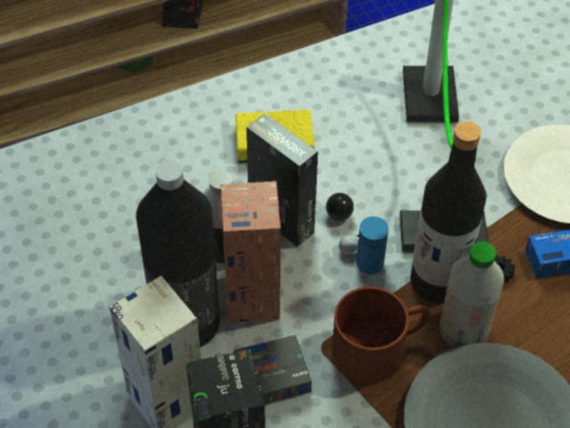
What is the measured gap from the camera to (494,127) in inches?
68.12

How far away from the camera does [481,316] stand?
1.434 m

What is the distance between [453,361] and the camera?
1.467 meters

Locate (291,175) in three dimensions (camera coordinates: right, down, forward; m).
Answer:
(0.009, -0.050, 1.485)

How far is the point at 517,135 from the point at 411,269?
1.038 ft

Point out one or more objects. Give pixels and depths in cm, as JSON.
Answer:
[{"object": "box", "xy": [157, 351], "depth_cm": 127.2}]

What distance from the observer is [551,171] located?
5.485 ft

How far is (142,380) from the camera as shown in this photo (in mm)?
1336

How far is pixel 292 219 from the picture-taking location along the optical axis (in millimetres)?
1556

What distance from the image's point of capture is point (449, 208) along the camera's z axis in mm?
1386

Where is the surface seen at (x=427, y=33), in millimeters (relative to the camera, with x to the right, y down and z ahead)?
(228, -288, 1852)

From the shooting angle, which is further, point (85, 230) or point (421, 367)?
point (85, 230)

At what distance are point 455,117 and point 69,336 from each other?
2.136 feet

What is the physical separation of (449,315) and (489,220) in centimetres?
21.8

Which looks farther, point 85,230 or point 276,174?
point 85,230

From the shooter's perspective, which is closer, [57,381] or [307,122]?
[57,381]

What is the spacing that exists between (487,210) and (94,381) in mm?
593

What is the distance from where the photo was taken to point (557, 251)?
60.95 inches
